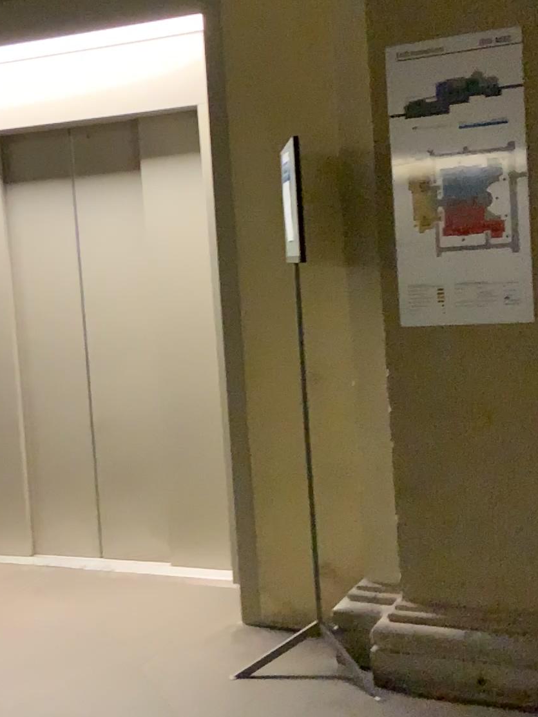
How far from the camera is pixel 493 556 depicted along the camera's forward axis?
3358mm

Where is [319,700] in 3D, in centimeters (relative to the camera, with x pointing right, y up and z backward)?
(16, -109, -333)

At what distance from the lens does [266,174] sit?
3.82 m

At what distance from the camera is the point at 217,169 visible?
3.91 meters

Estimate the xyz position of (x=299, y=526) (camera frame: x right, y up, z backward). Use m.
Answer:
(0.12, -0.64, -3.97)

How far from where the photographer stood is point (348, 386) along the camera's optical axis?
3.80 metres

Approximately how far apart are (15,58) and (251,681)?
9.34 feet

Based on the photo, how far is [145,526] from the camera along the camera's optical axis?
4921 mm

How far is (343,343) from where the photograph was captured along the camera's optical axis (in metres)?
3.79

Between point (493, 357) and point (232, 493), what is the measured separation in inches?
49.4

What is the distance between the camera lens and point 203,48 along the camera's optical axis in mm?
3983

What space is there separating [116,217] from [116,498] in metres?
1.35

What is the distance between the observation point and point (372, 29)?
129 inches

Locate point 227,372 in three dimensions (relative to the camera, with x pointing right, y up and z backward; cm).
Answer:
(-16, -5, -394)

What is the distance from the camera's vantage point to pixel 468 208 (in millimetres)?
3226
